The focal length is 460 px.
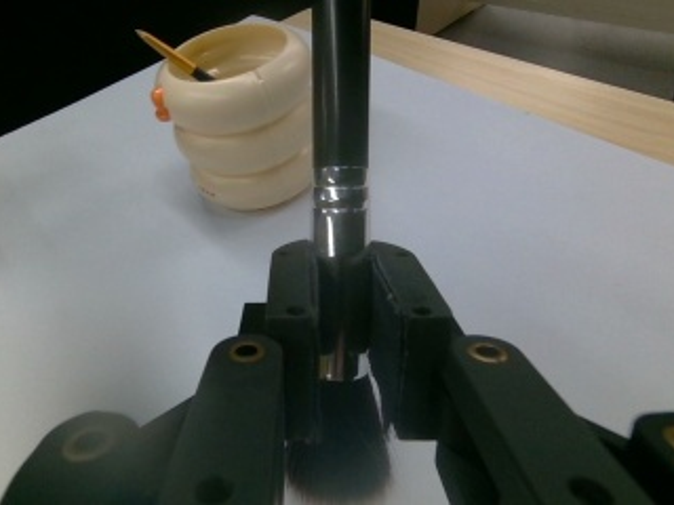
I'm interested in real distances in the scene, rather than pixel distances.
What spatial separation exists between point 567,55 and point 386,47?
118.5 centimetres

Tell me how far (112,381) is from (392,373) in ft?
0.723

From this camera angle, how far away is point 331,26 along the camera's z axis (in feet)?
0.253

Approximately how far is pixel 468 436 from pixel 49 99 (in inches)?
32.69

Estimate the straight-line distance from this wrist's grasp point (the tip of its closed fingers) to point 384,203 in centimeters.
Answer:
21.0

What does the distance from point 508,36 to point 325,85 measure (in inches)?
66.01

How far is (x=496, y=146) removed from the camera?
0.340 m

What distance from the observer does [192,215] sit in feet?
1.090

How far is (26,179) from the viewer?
39.6 cm

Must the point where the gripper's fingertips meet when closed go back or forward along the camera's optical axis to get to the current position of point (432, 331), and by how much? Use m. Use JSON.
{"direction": "back", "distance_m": 0.039}

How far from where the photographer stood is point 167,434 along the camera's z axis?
59 mm

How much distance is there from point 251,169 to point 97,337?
14.2 cm

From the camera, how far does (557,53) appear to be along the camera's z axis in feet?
4.787

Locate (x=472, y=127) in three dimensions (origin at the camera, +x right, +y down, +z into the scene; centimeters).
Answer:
(10.3, -9.6, 35.9)

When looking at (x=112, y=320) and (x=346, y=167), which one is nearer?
(x=346, y=167)

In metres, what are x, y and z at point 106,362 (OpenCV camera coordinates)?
(-0.134, 0.064, 0.254)

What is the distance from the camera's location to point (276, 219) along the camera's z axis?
1.041 feet

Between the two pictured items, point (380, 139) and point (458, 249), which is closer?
point (458, 249)

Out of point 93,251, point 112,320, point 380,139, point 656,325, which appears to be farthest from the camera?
point 380,139

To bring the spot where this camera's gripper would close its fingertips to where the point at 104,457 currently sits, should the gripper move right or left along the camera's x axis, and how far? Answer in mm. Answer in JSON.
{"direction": "left", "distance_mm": 27}

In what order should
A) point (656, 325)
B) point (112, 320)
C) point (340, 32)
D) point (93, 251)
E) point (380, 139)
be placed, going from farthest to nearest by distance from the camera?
point (380, 139)
point (93, 251)
point (112, 320)
point (656, 325)
point (340, 32)

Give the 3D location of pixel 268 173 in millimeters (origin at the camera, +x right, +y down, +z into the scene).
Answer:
(-46, -53, 302)

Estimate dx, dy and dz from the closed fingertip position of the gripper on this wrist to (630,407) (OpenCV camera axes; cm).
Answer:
(12.8, 6.1, 9.6)

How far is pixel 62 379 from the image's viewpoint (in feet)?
0.820

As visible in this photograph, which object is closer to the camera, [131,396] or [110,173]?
[131,396]

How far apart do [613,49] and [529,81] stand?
118.5 centimetres

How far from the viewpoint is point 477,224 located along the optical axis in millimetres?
293
